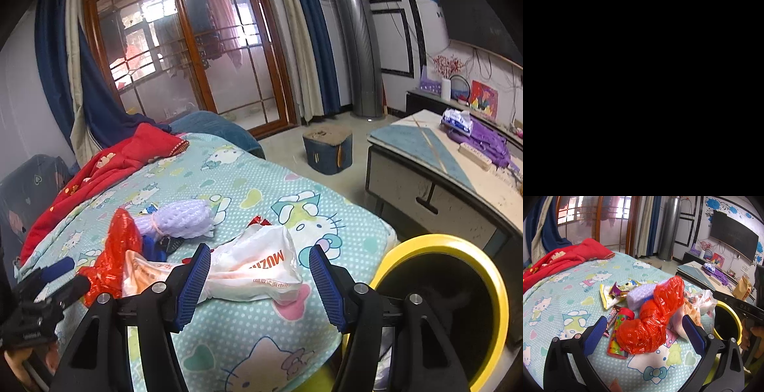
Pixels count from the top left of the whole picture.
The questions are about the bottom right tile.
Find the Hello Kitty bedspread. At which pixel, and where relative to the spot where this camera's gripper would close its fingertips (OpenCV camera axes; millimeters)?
(568, 304), offset (-195, -2, 52)

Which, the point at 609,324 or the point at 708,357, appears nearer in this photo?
the point at 708,357

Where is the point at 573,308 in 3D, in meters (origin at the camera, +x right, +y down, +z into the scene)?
(-0.170, 0.041, 0.179)

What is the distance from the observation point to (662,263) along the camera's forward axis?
2.13 meters

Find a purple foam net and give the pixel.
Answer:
[640, 295]

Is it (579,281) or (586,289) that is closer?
(586,289)

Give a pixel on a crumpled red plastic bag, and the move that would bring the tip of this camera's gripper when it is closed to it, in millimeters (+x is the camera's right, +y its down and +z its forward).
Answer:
(652, 319), offset (13, 4, -6)

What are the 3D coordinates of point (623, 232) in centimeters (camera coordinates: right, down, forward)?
(-42.4, -130.4, 171.1)

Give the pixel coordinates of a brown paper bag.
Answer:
(741, 288)

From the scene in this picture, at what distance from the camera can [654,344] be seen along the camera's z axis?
111 millimetres

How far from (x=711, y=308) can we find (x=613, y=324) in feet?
0.81

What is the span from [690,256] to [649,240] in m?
1.00

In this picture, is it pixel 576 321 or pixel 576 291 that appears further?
pixel 576 291

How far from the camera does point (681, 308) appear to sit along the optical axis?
0.485ft

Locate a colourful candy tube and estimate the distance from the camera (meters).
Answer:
(614, 346), 0.113 meters

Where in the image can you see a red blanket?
(560,259)

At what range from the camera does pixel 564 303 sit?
7.12 inches

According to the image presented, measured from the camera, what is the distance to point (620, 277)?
0.32 metres

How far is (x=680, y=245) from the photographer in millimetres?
2117

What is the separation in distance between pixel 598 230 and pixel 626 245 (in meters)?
0.80

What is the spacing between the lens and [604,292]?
0.21 meters

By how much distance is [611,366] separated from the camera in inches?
4.13

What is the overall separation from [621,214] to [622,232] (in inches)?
16.81
